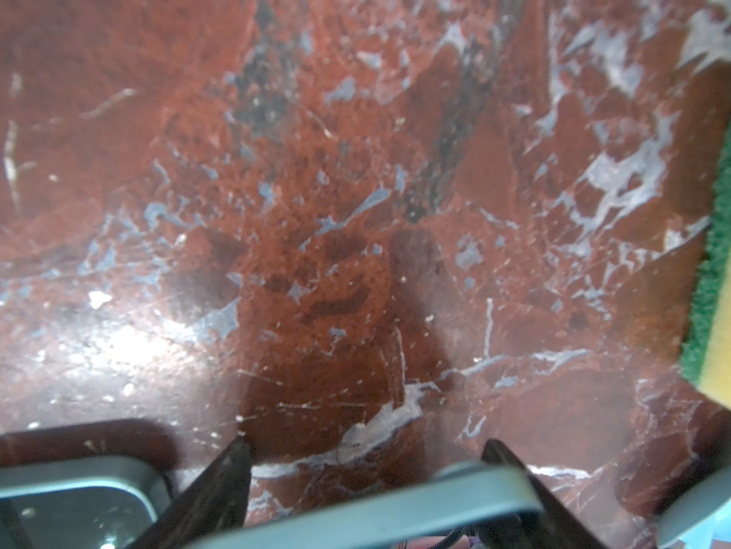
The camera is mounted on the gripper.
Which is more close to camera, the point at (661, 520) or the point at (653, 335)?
The point at (653, 335).
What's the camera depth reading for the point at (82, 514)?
Around 80 mm.
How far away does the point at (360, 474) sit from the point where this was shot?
Around 109 mm.
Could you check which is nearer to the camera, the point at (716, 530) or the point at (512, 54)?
The point at (512, 54).
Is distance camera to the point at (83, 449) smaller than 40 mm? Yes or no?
No.
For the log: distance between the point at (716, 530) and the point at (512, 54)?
Around 237 mm.
